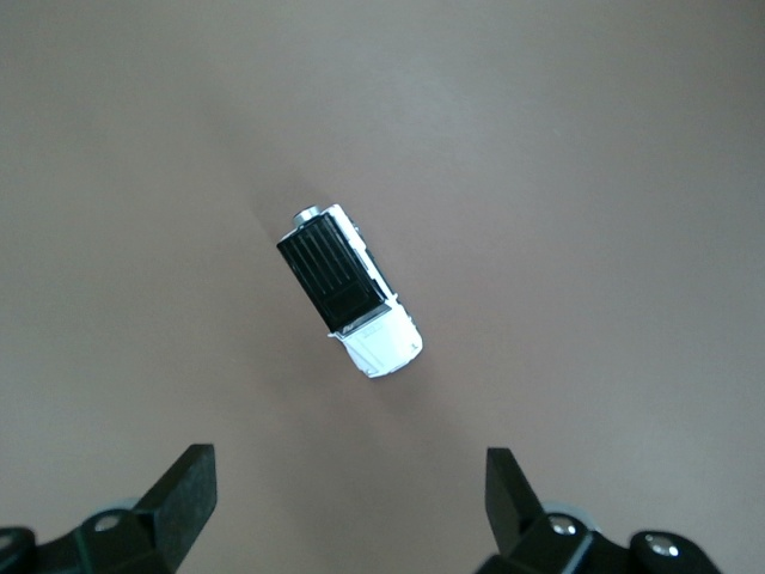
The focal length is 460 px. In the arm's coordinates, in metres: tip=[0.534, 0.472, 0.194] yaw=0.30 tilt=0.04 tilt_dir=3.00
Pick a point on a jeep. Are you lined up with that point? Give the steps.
Jeep: pixel (347, 292)
Spot straight below the gripper: (377, 351)
Error right in the image: about -0.018 m
Error up in the image: about 0.043 m
Image right, in the arm's axes = (cos(yaw), sin(yaw)) = (cos(0.30), sin(0.30)) = (0.955, 0.296)
Image up, in the arm's axes = (-sin(yaw), cos(yaw)) = (-0.296, 0.955)
Move = error right * image right + error up * image up = -0.018 * (0.955, 0.296) + 0.043 * (-0.296, 0.955) = (-0.030, 0.036) m
New position = tip + move = (0.534, 0.472) + (-0.030, 0.036) = (0.504, 0.508) m
Distance to move = sqrt((-0.030)^2 + 0.036^2) = 0.047 m
Lined up (within 0.02 m)? 0.047 >= 0.02, so no
